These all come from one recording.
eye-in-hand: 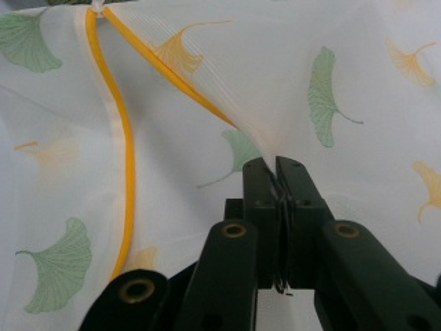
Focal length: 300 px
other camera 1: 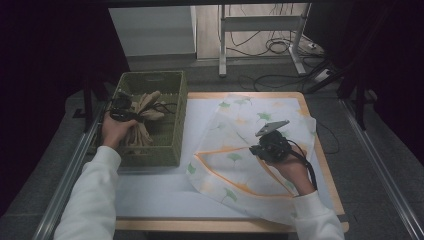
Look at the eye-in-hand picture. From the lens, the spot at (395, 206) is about 8.0 inches away.
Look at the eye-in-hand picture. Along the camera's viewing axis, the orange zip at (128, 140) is 9.2 inches out.
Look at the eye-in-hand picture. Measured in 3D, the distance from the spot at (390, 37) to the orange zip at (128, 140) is 9.7 inches.
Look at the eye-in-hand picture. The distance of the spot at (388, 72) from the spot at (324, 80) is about 2.3 inches.
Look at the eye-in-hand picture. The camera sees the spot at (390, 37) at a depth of 10.2 inches.
